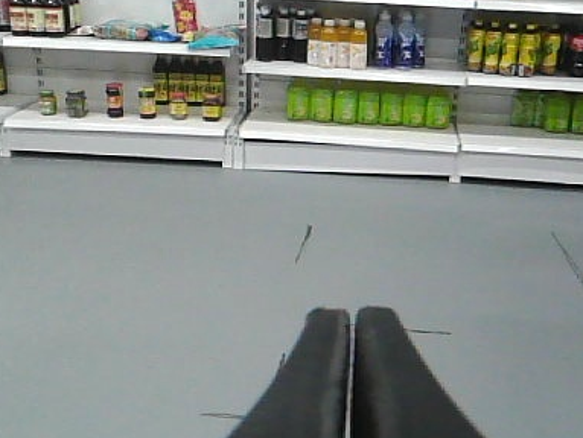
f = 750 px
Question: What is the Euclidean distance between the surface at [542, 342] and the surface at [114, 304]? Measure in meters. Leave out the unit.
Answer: 1.13

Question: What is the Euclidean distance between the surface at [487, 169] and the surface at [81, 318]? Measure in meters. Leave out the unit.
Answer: 1.68

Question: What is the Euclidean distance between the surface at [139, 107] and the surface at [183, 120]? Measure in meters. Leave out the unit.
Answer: 0.21

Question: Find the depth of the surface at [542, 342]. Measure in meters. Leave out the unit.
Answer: 1.94

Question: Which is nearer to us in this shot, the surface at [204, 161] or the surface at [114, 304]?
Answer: surface at [114, 304]

